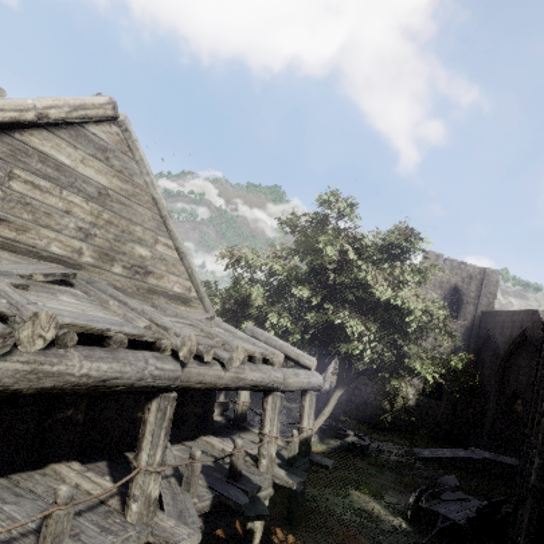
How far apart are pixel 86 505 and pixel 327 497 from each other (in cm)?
1007

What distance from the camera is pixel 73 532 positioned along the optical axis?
5.43 metres

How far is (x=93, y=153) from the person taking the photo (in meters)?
7.79

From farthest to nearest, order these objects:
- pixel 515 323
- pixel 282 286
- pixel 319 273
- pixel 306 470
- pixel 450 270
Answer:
1. pixel 450 270
2. pixel 515 323
3. pixel 282 286
4. pixel 319 273
5. pixel 306 470

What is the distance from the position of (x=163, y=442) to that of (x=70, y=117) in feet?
17.1

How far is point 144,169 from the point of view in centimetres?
869

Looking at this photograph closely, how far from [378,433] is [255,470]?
20.2 metres

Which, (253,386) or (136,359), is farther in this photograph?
(253,386)

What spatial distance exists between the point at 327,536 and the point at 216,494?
530 cm

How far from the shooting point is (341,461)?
62.2 ft

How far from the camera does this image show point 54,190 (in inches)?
288

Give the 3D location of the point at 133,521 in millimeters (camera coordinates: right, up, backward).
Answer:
(-1876, -3462, -5942)

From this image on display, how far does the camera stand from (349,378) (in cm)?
1909

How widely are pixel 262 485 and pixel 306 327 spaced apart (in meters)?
9.42

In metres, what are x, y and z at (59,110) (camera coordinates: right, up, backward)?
(-3.19, 2.42, -7.10)

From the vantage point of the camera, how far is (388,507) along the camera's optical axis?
1398 centimetres

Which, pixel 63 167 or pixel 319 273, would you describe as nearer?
pixel 63 167

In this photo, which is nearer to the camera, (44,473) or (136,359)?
(136,359)

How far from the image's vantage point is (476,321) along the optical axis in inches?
1222

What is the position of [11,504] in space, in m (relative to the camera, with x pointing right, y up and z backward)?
(-3.35, -3.05, -5.79)

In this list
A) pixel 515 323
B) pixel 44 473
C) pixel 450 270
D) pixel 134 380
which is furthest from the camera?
pixel 450 270

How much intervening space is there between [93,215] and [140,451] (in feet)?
13.6

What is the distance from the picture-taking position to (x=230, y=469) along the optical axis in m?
8.57
